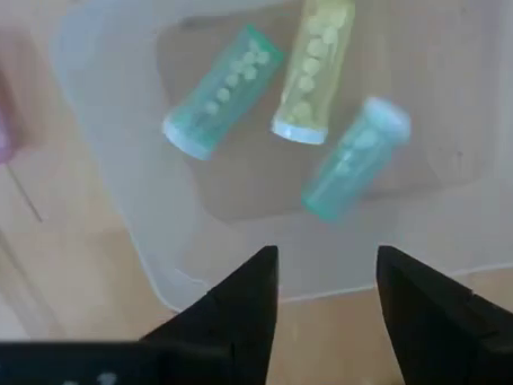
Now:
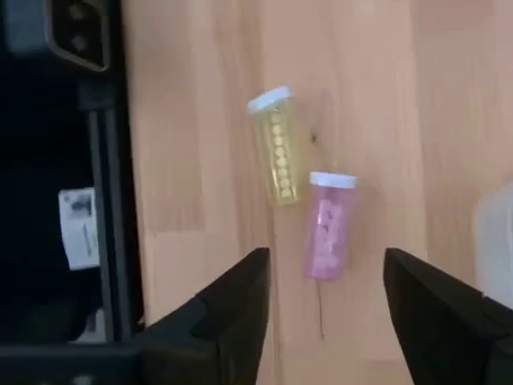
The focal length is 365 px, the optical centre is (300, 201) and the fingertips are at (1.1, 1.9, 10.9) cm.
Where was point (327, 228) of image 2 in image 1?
out of view
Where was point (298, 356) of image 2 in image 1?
[22, 240]
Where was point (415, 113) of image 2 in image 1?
out of view
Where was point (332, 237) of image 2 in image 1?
out of view
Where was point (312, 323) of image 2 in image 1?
[20, 206]
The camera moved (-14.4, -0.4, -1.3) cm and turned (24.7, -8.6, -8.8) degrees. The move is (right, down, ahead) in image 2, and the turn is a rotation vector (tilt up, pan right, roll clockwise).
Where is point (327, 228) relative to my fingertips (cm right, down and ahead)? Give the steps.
Same point in image 1: out of view, so can't triangulate
Depth ≈ 21.9 cm
Right of the camera = (x - centre x) × depth / focal length = (327 - 300) × 21.9 / 365 = 1.6 cm
Down from the camera = (y - centre y) × depth / focal length = (228 - 201) × 21.9 / 365 = 1.6 cm
From the fingertips = (right, down, depth) - fingertips = (1.6, 1.6, 21.9) - (1.1, 1.9, 10.9) = (0.5, -0.3, 11.0) cm
Between the fingers? no
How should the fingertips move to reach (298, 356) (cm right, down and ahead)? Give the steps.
Same point in image 1: (22, 240)
Lens distortion: small
With the camera's turn undone = (22, 240) rotated by (-24.7, 8.6, 8.8) degrees = (60, 361)
Shift in x = 60 - 298 = -238 px
Pixels from centre = 60 - 300 = -240 px
Depth = (focal length × move right - pixels from centre × move ahead) / shift = (365 × (-14.4) - (-240) × (-1.3)) / (-238) = (-5256 - 312) / (-238) = -5568 / (-238) = 23.4 cm
Right of the camera = (x - centre x) × depth / focal length = (298 - 300) × 23.4 / 365 = -0.1 cm
Down from the camera = (y - centre y) × depth / focal length = (356 - 201) × 23.4 / 365 = 9.9 cm
From the fingertips = (right, down, depth) - fingertips = (-0.1, 9.9, 23.4) - (1.1, 1.9, 10.9) = (-1.2, 8.0, 12.5) cm
Between the fingers? no
